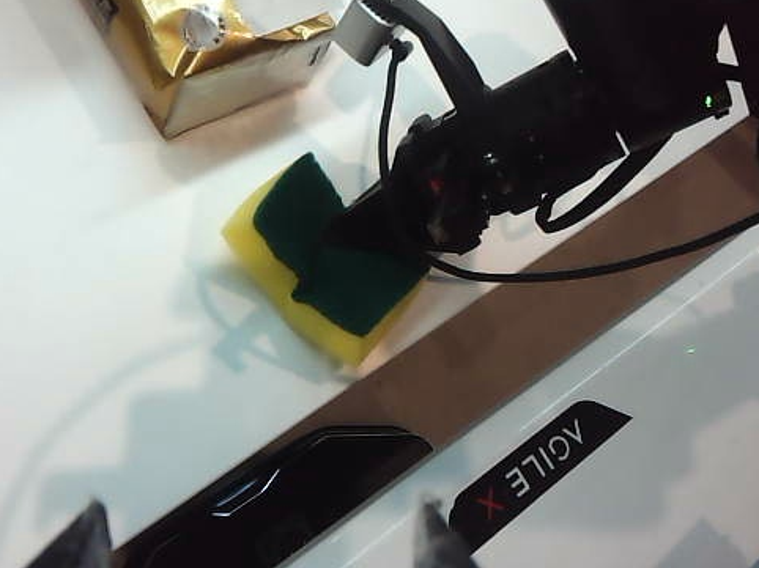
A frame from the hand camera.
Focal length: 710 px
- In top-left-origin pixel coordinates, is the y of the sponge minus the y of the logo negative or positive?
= negative
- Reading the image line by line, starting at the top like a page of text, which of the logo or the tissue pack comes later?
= the logo
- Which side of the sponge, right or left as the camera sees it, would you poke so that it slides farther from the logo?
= right
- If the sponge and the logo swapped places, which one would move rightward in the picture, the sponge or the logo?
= the sponge
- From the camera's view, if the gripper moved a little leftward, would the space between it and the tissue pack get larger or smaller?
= smaller
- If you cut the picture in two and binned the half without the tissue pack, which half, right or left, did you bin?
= right
